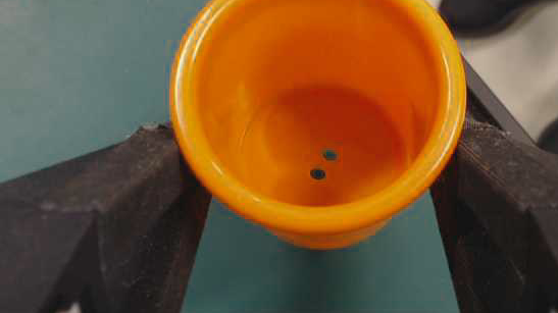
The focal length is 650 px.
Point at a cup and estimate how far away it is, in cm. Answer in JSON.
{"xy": [318, 98], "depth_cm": 16.3}
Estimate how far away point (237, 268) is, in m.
0.178
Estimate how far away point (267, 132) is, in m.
0.162
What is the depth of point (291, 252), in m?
0.179
